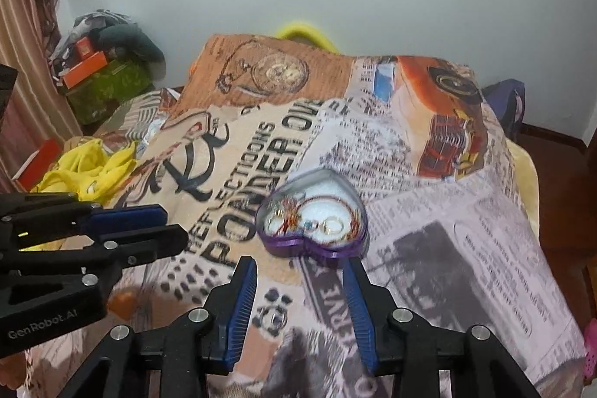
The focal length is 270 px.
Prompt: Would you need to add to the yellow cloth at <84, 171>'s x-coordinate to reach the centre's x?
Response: Yes

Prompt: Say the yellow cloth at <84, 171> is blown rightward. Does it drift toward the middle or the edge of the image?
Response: The middle

